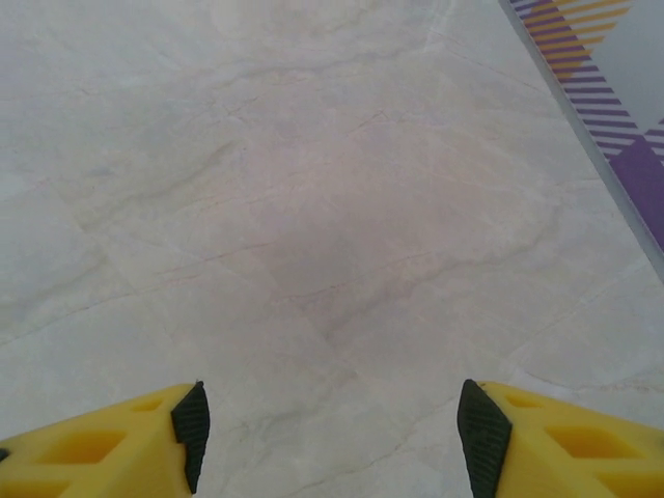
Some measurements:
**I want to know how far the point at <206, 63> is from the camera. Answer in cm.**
It's about 26.9 centimetres away.

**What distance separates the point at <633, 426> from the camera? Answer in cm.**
The camera is 6.8 centimetres from the point at <633, 426>.

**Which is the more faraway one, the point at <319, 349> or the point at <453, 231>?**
The point at <453, 231>, I'd say.

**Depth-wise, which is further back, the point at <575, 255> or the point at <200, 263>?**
My answer is the point at <575, 255>.

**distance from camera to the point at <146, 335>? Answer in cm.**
19.4 centimetres from the camera.

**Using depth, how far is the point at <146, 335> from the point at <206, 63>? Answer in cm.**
18.1 centimetres

